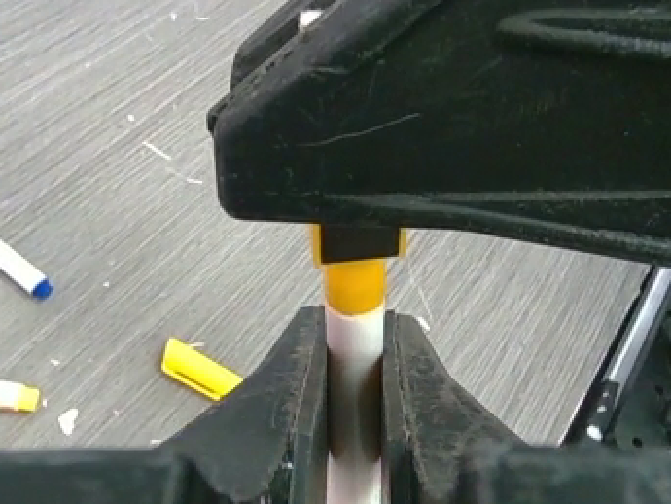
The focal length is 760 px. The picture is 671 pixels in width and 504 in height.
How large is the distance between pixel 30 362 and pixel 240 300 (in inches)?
3.96

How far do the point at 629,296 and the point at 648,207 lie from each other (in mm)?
416

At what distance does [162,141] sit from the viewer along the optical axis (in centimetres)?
41.7

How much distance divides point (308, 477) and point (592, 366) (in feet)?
1.231

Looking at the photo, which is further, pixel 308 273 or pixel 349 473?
pixel 308 273

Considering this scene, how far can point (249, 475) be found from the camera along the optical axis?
73 mm

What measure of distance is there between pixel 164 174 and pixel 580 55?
351 millimetres

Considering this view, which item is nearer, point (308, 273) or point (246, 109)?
point (246, 109)

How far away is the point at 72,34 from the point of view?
43.5 centimetres

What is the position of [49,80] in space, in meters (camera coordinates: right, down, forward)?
(-0.154, -0.092, 0.413)

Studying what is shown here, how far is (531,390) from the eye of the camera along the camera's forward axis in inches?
16.24

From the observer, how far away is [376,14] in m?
0.074

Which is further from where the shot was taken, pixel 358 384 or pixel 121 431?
pixel 121 431

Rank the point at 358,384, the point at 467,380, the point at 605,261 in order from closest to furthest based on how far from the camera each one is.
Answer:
1. the point at 358,384
2. the point at 467,380
3. the point at 605,261

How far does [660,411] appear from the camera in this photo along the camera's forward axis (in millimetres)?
421

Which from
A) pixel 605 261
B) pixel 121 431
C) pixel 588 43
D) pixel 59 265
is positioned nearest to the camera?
pixel 588 43

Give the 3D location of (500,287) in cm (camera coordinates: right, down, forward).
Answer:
(9.6, 2.0, 44.2)

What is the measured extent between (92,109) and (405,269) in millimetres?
191

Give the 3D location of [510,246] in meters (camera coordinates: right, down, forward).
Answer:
(0.106, -0.004, 0.460)

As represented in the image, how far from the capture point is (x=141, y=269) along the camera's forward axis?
0.374 metres

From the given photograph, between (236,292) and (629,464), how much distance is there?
35.6 cm

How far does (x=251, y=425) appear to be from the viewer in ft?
0.296

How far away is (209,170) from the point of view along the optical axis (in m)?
0.417
